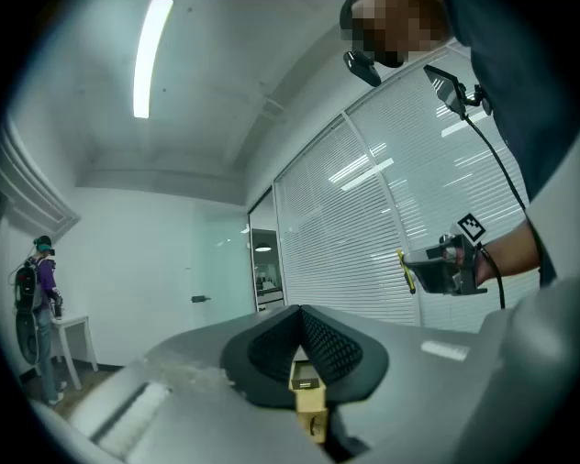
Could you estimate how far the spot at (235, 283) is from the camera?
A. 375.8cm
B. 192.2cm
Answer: B. 192.2cm
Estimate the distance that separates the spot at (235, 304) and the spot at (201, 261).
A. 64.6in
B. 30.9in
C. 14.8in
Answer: B. 30.9in
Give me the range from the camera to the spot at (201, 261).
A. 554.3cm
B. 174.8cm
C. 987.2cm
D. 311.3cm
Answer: B. 174.8cm
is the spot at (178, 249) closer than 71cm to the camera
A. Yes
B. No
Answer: B. No
